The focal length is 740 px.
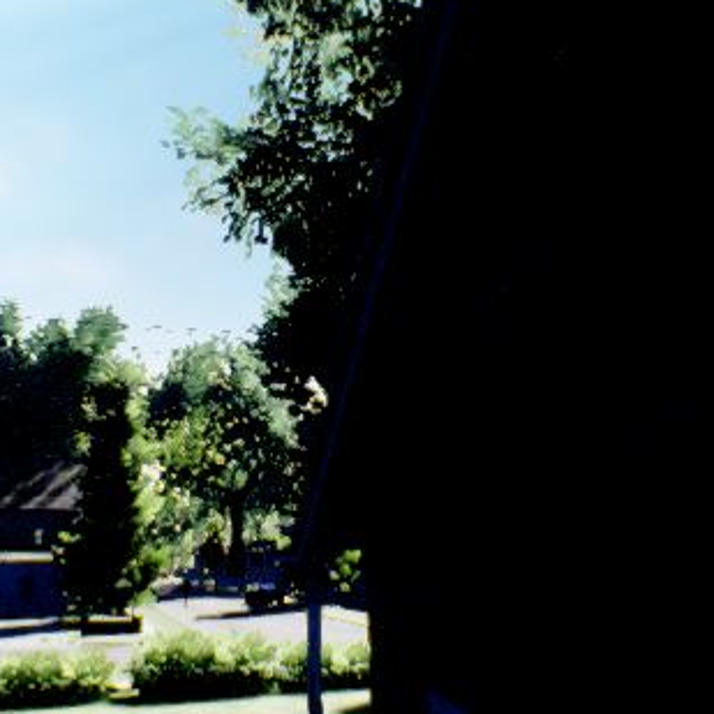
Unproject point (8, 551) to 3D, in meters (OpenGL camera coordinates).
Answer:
(-24.39, -13.26, -49.81)

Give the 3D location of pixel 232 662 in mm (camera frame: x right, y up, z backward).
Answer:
(-3621, -8332, -20725)

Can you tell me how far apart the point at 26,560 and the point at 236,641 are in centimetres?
3271

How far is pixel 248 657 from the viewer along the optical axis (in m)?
20.8

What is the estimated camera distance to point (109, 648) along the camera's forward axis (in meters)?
30.5

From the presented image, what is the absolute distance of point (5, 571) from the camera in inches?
1851

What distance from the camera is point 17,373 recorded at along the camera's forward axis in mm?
72039

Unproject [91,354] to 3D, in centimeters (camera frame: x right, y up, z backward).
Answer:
(-2595, 36, -6882)

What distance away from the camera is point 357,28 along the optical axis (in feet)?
65.0

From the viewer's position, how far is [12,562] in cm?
4723

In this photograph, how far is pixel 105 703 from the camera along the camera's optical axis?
62.4ft

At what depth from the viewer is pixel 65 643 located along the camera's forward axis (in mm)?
31830

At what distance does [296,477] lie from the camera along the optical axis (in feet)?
203
